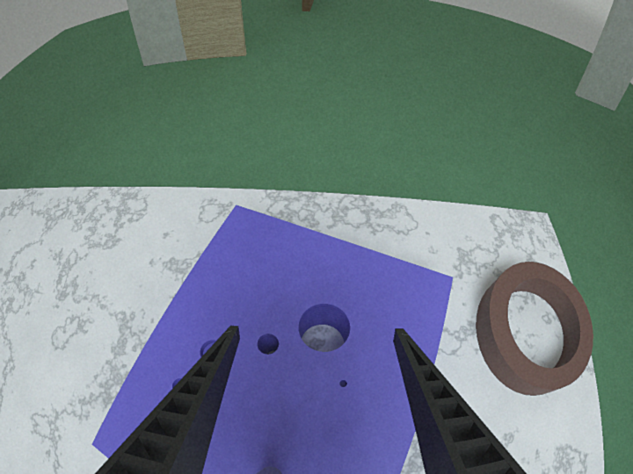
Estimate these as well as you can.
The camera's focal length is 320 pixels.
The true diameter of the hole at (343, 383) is 0.4 cm.
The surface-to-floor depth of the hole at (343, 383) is 0.6 cm.
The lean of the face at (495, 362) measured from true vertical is 0°.
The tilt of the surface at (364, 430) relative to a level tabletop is 0°.
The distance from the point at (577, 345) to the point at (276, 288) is 23.8 cm.
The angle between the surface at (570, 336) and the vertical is 0°.
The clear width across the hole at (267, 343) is 1.3 cm.
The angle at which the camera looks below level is 55°.
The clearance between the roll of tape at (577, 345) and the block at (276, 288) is 3.7 cm.
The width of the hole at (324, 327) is 3.1 cm.
